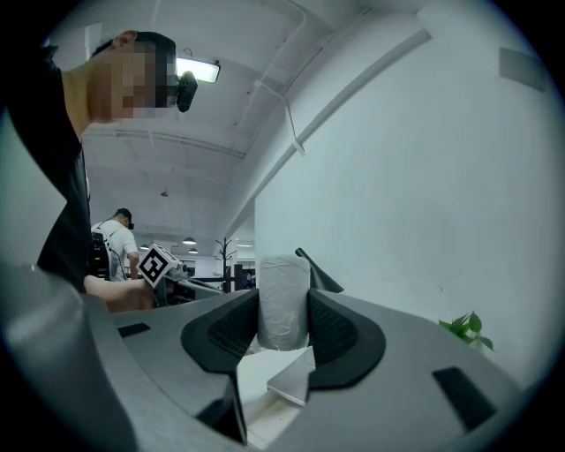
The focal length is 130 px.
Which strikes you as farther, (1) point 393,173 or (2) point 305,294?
(1) point 393,173

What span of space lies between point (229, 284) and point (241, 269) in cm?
39.5

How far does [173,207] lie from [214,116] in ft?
13.798

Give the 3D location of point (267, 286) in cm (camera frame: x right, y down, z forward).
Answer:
(-1.2, 4.4, 9.2)

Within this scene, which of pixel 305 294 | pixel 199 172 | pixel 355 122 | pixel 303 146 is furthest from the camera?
pixel 199 172

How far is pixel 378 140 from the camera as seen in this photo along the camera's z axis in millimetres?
491

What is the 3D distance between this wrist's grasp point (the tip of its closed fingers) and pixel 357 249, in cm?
57.1

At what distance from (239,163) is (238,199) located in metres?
1.123

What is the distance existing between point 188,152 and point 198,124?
2.896 feet

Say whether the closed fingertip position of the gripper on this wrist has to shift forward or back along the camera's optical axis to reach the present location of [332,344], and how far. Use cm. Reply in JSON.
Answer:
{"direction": "back", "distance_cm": 4.4}

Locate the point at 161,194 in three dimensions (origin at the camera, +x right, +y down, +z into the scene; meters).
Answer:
(-3.043, -0.785, 2.588)

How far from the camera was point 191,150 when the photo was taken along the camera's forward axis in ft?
7.703

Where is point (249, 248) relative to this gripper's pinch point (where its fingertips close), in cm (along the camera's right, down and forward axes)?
(-131.3, 79.8, 481.6)

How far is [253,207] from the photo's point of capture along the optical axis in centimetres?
217.2

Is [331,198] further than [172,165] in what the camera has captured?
No

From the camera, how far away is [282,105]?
1.327 metres

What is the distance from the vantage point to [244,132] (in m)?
2.108

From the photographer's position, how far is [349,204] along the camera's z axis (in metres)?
0.622

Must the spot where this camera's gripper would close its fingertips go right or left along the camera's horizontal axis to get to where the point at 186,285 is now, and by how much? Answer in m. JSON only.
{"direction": "left", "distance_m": 0.188}

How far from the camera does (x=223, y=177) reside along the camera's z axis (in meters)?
3.417

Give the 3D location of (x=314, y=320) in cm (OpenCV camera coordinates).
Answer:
(2.2, 7.0, 8.5)

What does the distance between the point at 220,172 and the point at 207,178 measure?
19.30 inches

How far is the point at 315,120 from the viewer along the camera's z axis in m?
0.823

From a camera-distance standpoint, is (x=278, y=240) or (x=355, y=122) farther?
(x=278, y=240)

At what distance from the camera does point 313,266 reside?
1.975ft

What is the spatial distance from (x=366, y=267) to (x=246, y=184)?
2089 mm

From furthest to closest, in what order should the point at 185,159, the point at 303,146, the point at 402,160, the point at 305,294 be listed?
the point at 185,159, the point at 303,146, the point at 402,160, the point at 305,294
